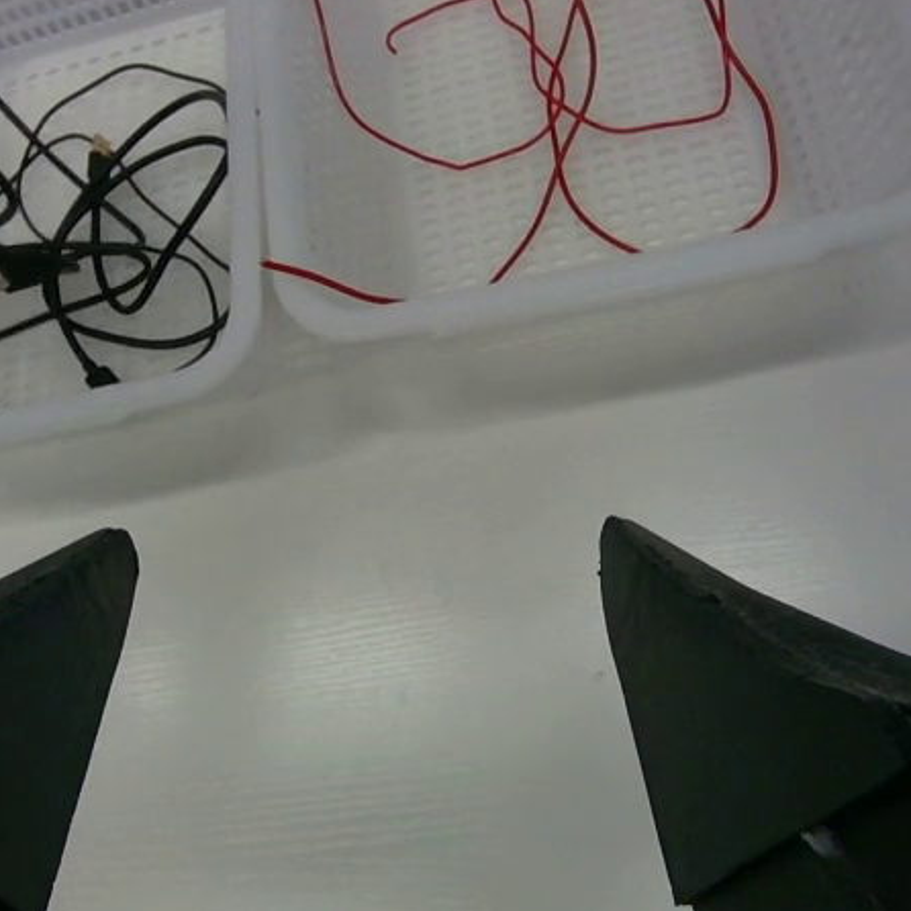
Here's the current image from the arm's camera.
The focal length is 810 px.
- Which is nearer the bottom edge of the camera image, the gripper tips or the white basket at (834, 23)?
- The gripper tips.
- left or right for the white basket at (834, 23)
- Right.
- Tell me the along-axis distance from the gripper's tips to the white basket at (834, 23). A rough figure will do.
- 28cm.
